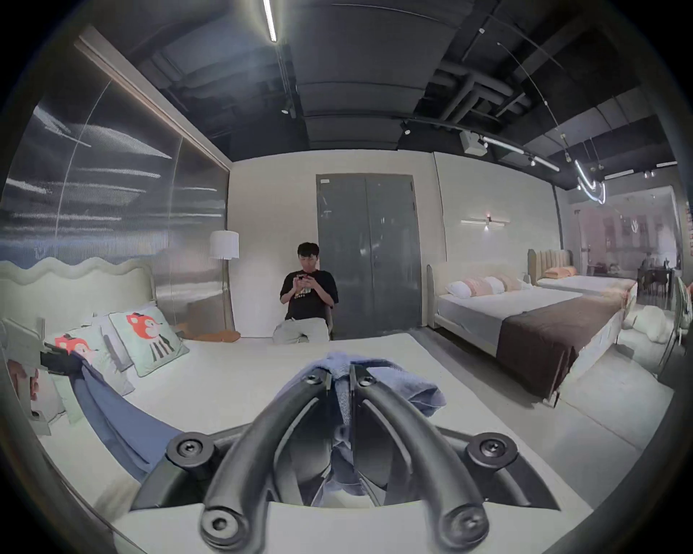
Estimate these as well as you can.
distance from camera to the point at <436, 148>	280.1 cm.
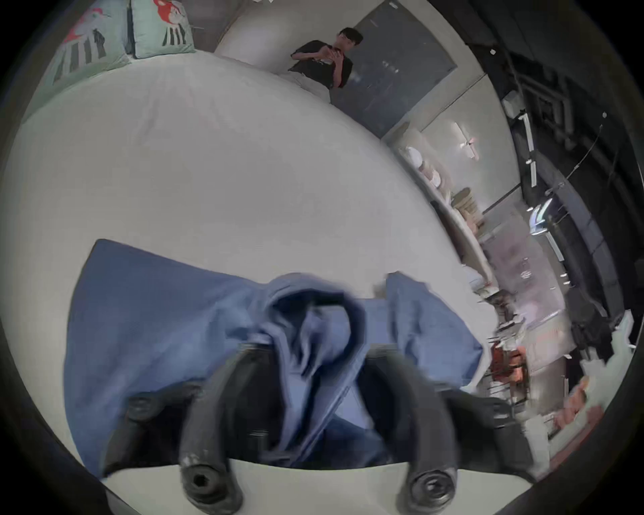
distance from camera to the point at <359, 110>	220.6 cm.
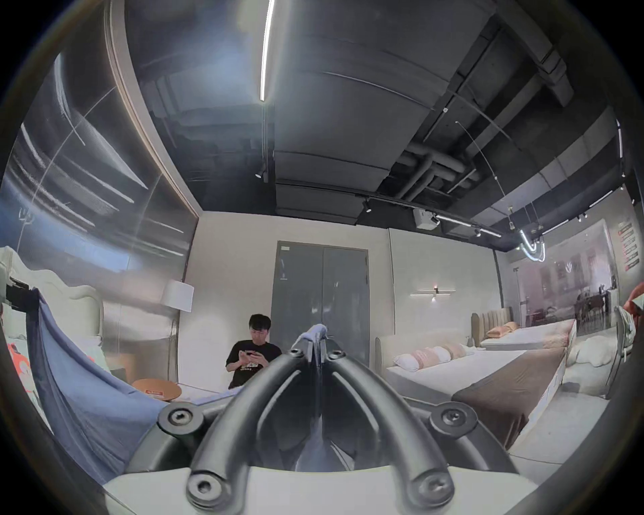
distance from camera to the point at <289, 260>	279.7 cm.
